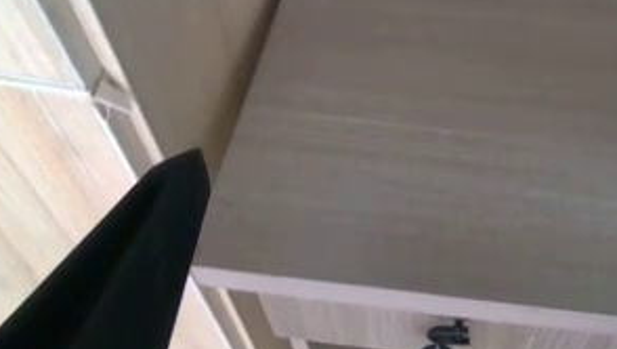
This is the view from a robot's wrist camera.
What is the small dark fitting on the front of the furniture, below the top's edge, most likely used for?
It looks like a handle or knob, which is used for pulling a drawer or door open.
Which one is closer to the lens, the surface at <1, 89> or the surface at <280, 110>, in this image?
the surface at <1, 89>
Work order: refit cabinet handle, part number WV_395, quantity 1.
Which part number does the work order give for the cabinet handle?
WV_395
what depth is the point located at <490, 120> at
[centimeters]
47.8 cm
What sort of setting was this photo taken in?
Indoors, in a room with furniture
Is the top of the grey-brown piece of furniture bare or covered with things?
Bare, as far as can be seen
